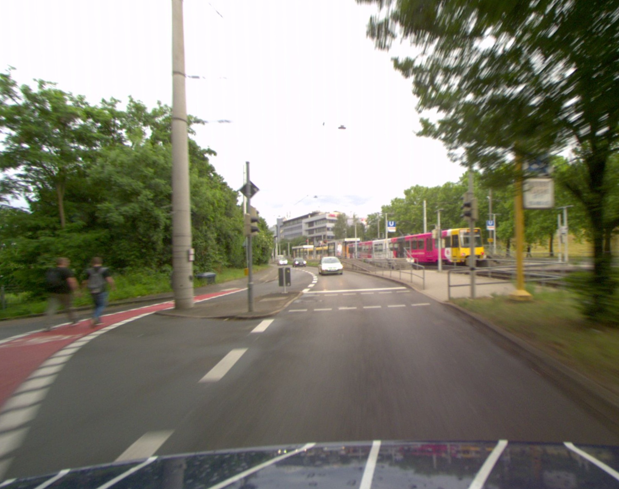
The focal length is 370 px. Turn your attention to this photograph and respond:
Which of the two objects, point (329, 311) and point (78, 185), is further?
point (78, 185)

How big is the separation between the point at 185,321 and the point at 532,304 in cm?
950

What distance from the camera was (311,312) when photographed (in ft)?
36.2

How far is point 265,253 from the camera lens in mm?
52703

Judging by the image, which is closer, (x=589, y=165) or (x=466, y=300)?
(x=589, y=165)

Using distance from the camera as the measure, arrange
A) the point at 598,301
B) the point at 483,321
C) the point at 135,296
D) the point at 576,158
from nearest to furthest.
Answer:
the point at 598,301, the point at 576,158, the point at 483,321, the point at 135,296

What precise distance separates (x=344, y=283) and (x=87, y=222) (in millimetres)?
19070

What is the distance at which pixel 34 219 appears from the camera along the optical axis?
83.4ft

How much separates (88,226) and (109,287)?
21388 mm

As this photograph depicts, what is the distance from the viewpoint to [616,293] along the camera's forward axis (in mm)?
4844

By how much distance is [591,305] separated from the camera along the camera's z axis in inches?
209

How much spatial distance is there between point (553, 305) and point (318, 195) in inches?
1764

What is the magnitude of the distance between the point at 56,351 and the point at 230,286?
1499cm

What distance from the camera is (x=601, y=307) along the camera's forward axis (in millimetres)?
5026

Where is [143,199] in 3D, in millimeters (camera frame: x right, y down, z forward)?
(-8218, -2258, 21295)

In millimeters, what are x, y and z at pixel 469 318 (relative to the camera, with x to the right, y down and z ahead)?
(3488, 1615, 7526)

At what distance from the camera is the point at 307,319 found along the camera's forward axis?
989 cm

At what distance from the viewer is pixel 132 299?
2018 cm

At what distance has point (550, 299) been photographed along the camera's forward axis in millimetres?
9013

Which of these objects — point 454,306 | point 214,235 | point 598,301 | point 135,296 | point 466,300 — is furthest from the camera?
point 214,235

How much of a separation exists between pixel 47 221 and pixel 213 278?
10.3 metres

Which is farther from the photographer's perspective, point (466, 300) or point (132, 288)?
point (132, 288)

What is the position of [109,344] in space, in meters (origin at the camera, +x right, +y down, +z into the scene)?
(-4.06, 2.13, 8.75)
